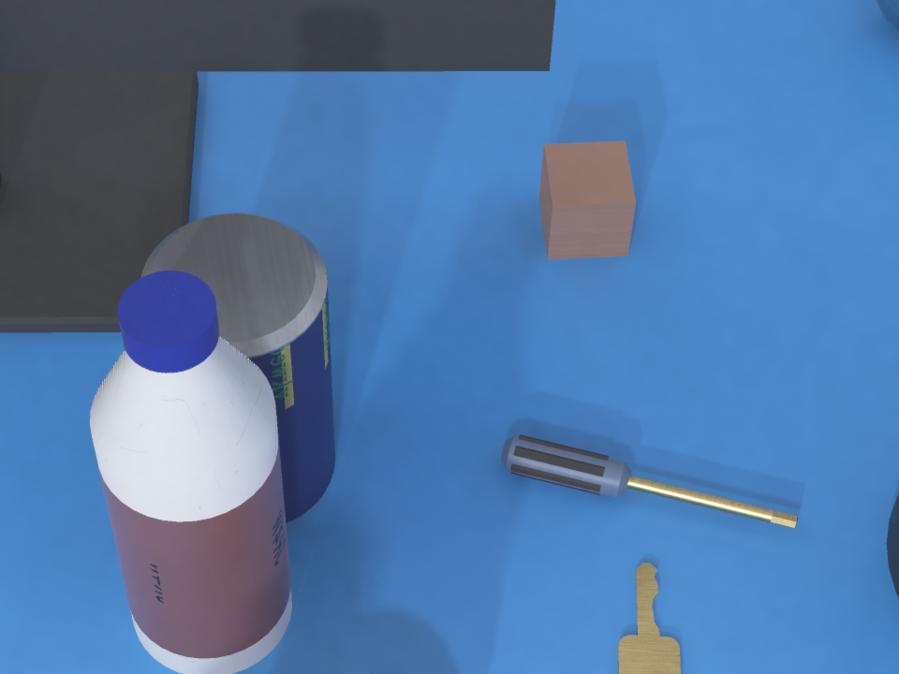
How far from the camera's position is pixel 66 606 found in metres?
0.734

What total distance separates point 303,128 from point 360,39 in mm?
104

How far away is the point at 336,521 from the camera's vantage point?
760mm

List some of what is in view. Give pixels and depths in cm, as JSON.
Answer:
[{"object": "block", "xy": [586, 199], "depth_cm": 81.7}, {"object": "screwdriver", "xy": [611, 476], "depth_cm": 75.8}]

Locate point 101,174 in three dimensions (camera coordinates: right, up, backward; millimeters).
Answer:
(-154, 72, -853)

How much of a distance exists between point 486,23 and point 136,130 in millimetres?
181

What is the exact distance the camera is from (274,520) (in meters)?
0.665

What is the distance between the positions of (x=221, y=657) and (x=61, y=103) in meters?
0.298

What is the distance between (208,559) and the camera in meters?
0.650

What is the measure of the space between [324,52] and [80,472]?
0.650ft

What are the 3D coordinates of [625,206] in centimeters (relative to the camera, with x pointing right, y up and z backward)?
(7.5, 5.5, -81.8)

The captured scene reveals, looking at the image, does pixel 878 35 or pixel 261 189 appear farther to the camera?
pixel 878 35

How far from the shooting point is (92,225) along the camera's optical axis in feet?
2.741

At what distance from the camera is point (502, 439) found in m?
0.785

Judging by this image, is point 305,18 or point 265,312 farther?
point 305,18

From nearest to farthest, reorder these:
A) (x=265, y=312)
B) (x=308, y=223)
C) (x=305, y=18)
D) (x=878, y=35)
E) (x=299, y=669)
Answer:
(x=265, y=312), (x=299, y=669), (x=305, y=18), (x=308, y=223), (x=878, y=35)

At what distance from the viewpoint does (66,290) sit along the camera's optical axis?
2.669 ft

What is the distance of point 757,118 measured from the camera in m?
0.897
